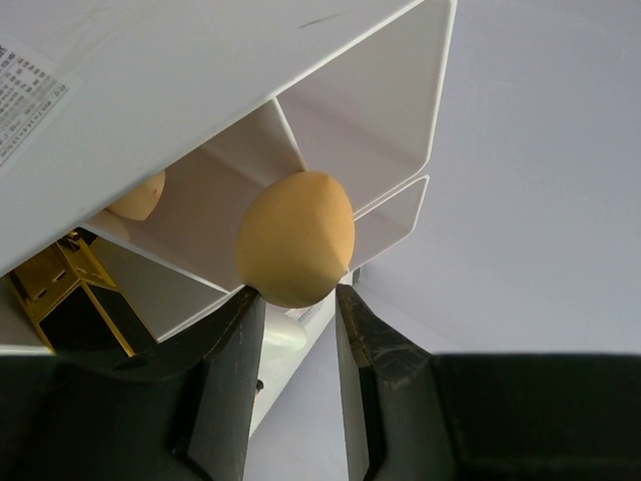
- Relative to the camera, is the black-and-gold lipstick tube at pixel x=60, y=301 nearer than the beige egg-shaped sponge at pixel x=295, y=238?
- Nope.
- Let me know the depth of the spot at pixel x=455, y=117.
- Its depth is about 42.7 cm.
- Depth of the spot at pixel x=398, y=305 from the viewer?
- About 102.7 cm from the camera.
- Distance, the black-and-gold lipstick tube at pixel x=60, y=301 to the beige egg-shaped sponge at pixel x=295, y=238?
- The distance is about 8.9 cm.
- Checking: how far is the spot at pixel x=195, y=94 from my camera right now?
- The spot at pixel x=195, y=94 sits about 9.5 cm away.
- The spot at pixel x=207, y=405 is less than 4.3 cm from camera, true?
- Nope.
